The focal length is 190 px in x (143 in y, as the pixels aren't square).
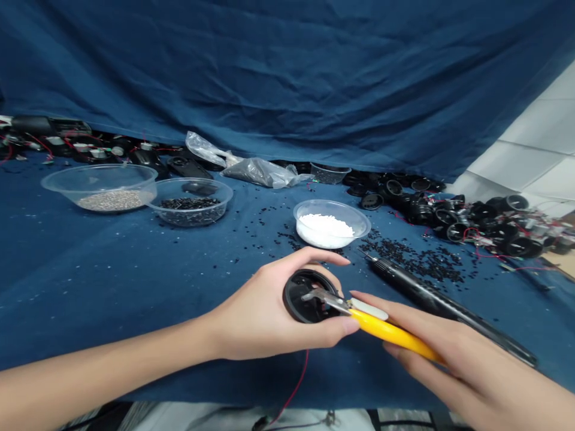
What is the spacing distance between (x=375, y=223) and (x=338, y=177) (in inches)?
10.51

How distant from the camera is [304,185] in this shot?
56.6 cm

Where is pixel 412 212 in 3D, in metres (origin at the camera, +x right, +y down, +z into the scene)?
(0.316, -0.009, 0.468)

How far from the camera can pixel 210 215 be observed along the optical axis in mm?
360

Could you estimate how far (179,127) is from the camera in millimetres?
553

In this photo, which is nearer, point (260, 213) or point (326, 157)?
point (260, 213)

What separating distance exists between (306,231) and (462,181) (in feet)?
2.250

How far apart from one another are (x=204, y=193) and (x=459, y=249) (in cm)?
58.4

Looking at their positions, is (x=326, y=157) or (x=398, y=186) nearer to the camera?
(x=398, y=186)

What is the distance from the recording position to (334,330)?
0.423 ft

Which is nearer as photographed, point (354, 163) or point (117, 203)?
point (117, 203)

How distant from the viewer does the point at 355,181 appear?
63.1 cm

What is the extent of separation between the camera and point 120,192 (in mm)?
379

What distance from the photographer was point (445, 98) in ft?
1.493

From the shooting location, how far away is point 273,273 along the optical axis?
158 mm

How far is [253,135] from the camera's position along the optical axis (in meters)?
0.567

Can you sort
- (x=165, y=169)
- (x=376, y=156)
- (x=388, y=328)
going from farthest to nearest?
(x=376, y=156) → (x=165, y=169) → (x=388, y=328)

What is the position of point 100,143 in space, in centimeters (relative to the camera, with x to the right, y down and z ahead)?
(-47.6, -24.5, 51.1)

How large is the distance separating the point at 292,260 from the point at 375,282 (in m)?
0.204

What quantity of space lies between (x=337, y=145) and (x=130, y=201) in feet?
1.840

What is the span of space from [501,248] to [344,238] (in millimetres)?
389

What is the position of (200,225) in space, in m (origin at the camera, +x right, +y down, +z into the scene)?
(-0.151, 0.023, 0.341)

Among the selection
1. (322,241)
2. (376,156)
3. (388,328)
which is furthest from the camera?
(376,156)
